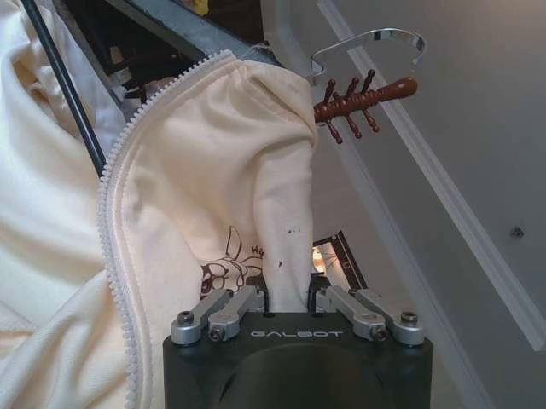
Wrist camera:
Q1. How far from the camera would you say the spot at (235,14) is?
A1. 4.49 m.

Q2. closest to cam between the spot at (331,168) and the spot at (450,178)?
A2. The spot at (450,178).

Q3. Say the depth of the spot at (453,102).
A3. 2.48 m.

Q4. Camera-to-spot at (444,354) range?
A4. 3.15 m.

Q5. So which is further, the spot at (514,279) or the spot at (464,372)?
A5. The spot at (464,372).

